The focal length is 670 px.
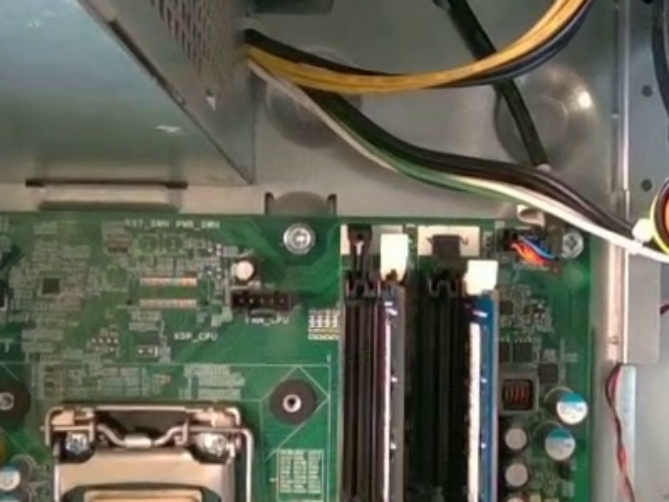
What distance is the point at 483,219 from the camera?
0.180 meters

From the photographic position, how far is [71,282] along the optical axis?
0.176m

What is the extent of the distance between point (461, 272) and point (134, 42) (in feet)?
0.364

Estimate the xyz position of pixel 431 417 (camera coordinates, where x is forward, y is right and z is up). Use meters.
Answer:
(0.155, 0.023, -0.039)

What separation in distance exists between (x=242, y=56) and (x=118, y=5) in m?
0.097

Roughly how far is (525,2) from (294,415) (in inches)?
5.25

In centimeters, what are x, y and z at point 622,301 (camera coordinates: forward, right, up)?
(18.6, 8.2, -1.4)

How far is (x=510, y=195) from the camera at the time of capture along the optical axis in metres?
0.173

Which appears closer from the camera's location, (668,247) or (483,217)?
(668,247)

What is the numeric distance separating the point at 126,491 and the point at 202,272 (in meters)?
0.060

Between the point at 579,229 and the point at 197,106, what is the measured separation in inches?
4.53

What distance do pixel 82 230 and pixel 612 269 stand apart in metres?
0.147

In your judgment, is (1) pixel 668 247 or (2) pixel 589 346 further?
(2) pixel 589 346

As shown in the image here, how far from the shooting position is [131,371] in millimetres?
175

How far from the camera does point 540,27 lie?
13.4 centimetres

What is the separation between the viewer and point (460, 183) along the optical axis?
174 mm

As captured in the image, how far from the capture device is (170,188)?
18.3 cm

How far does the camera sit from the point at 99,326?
17.6 centimetres

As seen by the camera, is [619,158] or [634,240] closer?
[634,240]

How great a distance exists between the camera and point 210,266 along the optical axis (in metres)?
0.177

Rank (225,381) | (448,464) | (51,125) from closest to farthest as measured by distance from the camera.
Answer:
(51,125) < (448,464) < (225,381)

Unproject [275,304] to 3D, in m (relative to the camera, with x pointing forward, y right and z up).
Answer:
(0.172, -0.015, -0.014)

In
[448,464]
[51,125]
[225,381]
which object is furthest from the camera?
[225,381]
